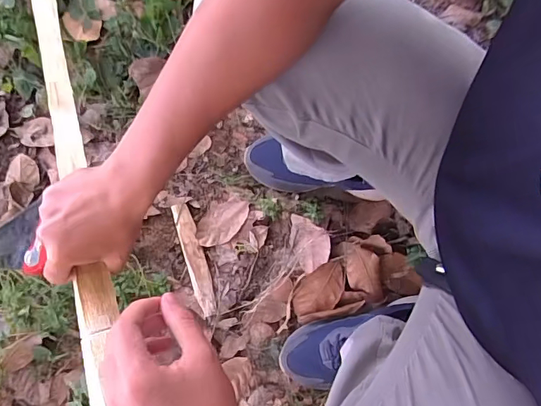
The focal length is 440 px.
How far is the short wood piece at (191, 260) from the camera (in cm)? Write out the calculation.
Edges: (179, 203), (210, 316)
Real span ≈ 21.8 cm
Apparent span = √((210 − 179)² + (316 − 203)²) = 117 px
Depth = focal length × real span ÷ apparent span = 440 × 21.8 ÷ 117 = 82.0 cm
